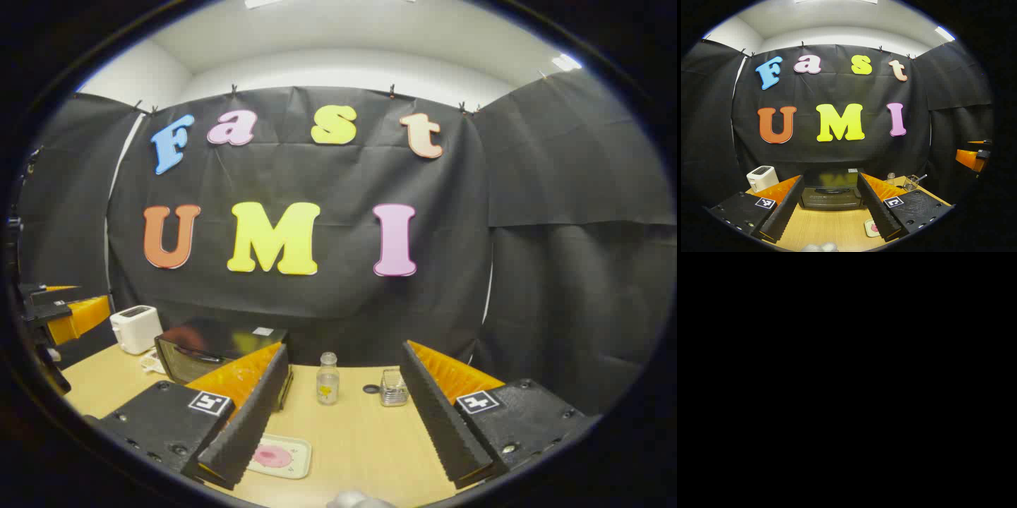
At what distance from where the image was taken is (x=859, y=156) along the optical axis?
28.57 inches

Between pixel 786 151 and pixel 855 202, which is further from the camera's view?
pixel 786 151

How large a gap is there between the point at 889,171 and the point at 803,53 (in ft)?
4.32

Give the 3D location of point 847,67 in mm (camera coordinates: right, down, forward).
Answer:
(8, -532, 785)

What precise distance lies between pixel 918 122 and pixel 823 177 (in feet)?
2.79

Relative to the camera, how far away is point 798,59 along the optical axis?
0.71 meters

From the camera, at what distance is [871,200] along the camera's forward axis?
0.09m

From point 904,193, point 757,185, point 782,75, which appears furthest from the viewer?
point 782,75

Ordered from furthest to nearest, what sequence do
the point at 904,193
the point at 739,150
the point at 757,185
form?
the point at 739,150
the point at 757,185
the point at 904,193

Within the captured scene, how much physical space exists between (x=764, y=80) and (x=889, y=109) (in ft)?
3.29

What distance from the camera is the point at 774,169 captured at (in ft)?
1.73

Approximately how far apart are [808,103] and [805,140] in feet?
0.92

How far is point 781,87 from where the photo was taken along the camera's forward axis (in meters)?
0.67

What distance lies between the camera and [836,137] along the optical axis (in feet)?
2.37

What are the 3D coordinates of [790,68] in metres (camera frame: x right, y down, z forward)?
(-0.440, -0.528, 0.692)

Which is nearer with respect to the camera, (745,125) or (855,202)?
(855,202)

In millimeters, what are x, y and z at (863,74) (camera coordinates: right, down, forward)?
(124, -465, 804)

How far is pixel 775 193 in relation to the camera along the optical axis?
73 millimetres

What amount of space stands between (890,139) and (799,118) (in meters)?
0.66

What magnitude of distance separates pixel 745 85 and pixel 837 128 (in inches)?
33.04

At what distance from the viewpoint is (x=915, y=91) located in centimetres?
83.5

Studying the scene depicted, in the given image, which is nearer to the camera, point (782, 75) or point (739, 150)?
point (739, 150)

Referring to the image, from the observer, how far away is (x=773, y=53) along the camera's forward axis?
66.0 centimetres
